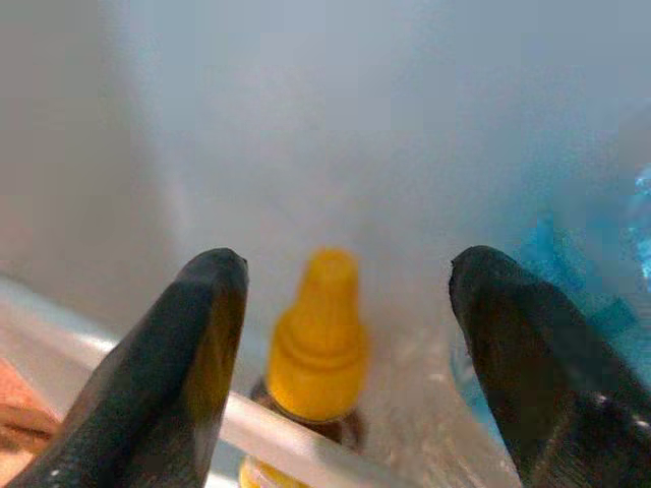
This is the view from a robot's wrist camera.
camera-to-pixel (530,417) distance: 2.7 inches
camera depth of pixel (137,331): 2.6 inches
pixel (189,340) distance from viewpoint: 2.5 inches
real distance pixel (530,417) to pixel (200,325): 2.2 inches
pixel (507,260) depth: 3.6 inches
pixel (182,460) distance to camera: 2.5 inches
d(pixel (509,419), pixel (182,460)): 2.1 inches
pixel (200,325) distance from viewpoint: 2.6 inches
